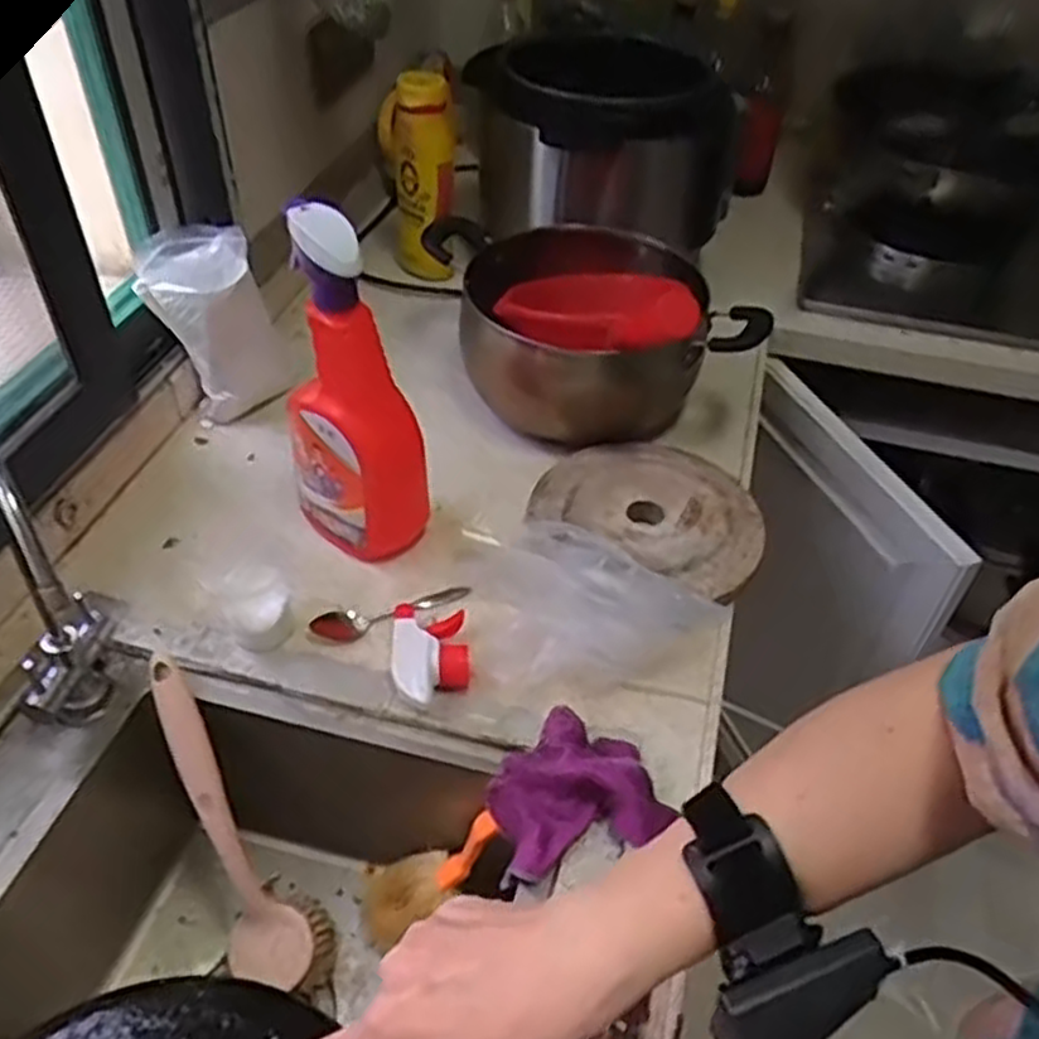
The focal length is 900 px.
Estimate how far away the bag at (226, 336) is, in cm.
88.3
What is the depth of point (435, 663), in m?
0.673
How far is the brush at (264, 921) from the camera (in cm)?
69.5
